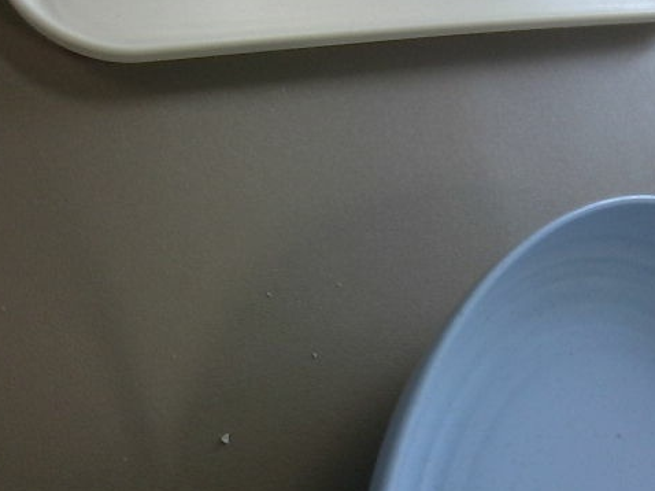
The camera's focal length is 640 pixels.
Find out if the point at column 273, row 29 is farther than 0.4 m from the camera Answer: No.
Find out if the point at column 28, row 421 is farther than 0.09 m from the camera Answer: Yes.
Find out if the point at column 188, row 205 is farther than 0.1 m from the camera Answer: Yes.
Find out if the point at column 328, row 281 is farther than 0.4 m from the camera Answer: No.
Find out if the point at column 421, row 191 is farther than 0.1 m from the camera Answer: Yes.
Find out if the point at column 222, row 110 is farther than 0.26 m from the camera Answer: No.
